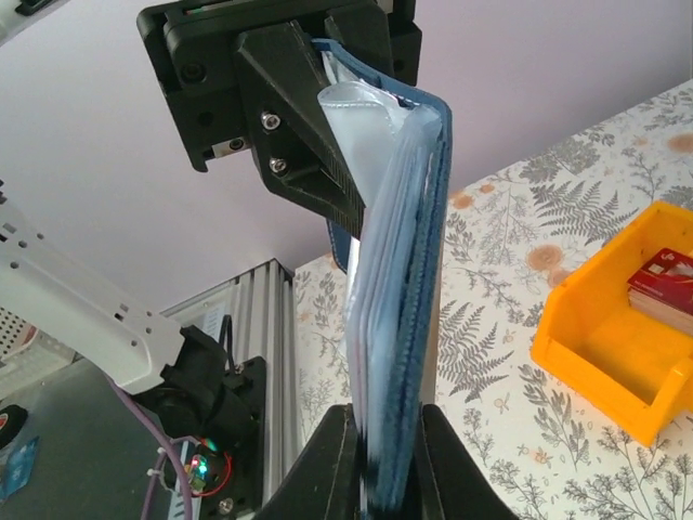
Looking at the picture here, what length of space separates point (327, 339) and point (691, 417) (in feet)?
1.287

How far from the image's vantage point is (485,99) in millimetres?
655

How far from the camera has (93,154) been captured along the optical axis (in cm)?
65.8

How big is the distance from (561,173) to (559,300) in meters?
0.291

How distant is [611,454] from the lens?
35.1cm

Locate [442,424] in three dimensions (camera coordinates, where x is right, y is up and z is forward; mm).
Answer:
(17, -28, 79)

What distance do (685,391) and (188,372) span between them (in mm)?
420

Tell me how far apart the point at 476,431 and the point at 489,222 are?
0.291 meters

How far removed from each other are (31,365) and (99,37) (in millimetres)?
587

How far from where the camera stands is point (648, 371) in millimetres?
378

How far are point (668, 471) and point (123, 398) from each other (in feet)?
1.524

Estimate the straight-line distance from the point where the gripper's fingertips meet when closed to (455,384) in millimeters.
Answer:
394

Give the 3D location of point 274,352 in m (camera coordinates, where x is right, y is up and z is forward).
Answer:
(-0.094, -0.123, 0.625)

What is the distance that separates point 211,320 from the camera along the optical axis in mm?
753

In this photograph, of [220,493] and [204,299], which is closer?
[220,493]

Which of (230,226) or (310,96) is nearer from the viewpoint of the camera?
(310,96)

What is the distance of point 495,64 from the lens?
0.627 metres

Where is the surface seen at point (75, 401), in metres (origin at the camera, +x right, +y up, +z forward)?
(-0.428, -0.224, 0.761)

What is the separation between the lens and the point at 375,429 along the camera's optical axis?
7.4 cm

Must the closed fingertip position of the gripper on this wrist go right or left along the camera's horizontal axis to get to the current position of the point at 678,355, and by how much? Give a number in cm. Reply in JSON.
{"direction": "right", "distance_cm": 27.5}

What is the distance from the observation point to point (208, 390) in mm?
468

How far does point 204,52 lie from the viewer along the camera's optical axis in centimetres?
15.0

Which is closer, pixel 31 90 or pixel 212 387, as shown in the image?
pixel 212 387

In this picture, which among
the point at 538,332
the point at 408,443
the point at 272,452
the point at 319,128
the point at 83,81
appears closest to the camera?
the point at 408,443

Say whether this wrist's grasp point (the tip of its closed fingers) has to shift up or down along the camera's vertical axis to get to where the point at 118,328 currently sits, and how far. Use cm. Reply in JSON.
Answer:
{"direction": "down", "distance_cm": 2.5}

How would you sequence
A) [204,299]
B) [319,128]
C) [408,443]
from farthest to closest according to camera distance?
[204,299], [319,128], [408,443]

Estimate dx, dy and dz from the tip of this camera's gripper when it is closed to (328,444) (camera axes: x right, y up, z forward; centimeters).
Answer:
(-1.2, 0.6, -2.1)
